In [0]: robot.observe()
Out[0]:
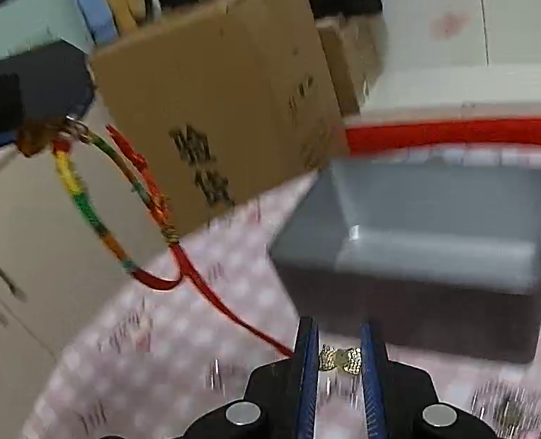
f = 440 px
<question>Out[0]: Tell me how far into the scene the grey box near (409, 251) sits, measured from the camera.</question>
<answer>Estimated at 0.287 m.</answer>
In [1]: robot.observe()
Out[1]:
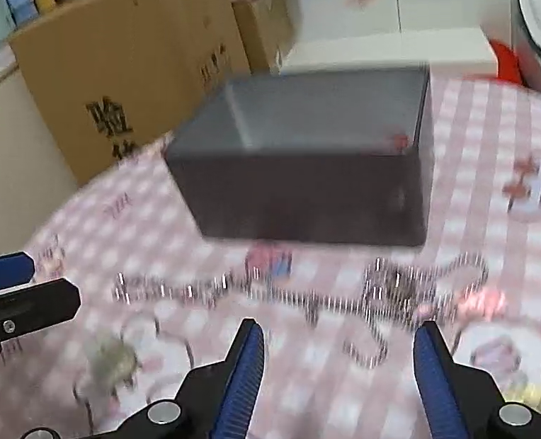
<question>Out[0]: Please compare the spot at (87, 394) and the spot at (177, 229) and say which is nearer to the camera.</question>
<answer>the spot at (87, 394)</answer>
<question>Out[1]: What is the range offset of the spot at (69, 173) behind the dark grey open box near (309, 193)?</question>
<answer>0.875 m more distance.</answer>
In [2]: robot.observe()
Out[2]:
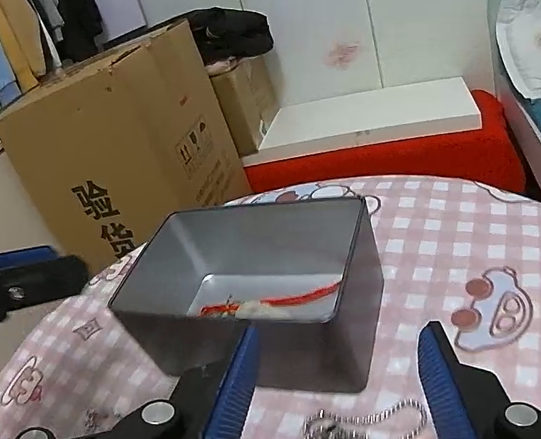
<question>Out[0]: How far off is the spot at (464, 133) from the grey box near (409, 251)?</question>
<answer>0.894 m or so.</answer>
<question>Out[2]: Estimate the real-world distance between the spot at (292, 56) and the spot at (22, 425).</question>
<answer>Straight line: 1.325 m.</answer>
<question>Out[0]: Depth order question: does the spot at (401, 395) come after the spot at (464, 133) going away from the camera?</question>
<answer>No</answer>
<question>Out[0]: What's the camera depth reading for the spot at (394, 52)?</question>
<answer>Somewhere near 1.339 m.</answer>
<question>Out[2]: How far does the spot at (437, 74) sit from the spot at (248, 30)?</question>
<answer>That's roughly 0.623 m.</answer>
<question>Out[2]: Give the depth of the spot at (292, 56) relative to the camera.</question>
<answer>Roughly 1.373 m.</answer>
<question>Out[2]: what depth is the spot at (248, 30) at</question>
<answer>I'd estimate 1.164 m.</answer>
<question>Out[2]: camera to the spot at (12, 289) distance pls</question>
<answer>The spot at (12, 289) sits about 0.154 m away.</answer>
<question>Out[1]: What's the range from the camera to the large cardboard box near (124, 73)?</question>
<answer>Maybe 0.836 m.</answer>
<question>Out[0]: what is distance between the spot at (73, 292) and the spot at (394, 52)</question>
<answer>It comes to 1.198 m.</answer>
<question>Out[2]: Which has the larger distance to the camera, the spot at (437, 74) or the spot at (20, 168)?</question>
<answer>The spot at (437, 74), by depth.</answer>
